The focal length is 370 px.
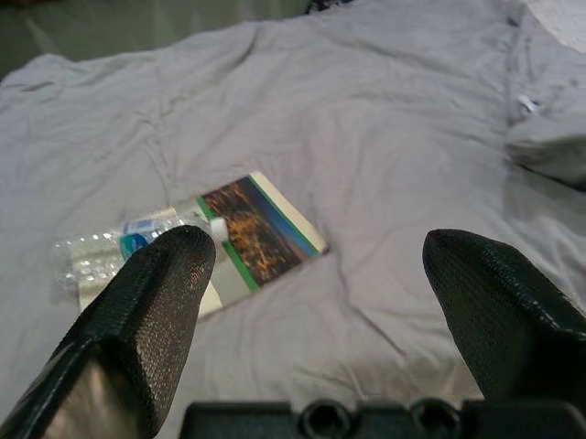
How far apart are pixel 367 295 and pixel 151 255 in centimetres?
34.1

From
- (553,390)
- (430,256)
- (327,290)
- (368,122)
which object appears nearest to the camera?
(553,390)

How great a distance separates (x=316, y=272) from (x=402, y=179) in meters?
0.196

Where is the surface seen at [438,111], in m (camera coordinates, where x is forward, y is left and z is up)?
(0.630, -0.250, 0.179)

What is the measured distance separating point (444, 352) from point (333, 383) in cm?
11.5

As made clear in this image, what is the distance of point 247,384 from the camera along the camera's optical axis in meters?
0.338

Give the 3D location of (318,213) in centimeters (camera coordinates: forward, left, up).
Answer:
(48.8, -3.5, 0.3)

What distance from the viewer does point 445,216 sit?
0.458 meters

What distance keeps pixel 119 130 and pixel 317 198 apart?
0.448 metres

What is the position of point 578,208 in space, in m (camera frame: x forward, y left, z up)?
(0.426, -0.331, 0.008)

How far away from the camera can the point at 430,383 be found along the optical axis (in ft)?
1.201

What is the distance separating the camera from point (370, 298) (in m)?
0.390

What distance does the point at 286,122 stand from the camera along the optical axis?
2.216 feet

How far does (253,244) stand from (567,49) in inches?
28.21

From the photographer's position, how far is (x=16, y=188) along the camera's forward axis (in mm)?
622

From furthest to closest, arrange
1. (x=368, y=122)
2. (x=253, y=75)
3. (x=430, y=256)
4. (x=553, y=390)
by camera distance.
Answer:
(x=253, y=75) > (x=368, y=122) > (x=430, y=256) > (x=553, y=390)

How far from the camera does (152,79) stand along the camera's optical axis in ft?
2.903

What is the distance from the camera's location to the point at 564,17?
2.899ft

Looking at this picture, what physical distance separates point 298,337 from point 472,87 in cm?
55.9

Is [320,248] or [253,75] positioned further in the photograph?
[253,75]

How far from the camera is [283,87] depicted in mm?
786

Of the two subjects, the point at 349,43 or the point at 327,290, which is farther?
the point at 349,43

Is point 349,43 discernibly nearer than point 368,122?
No
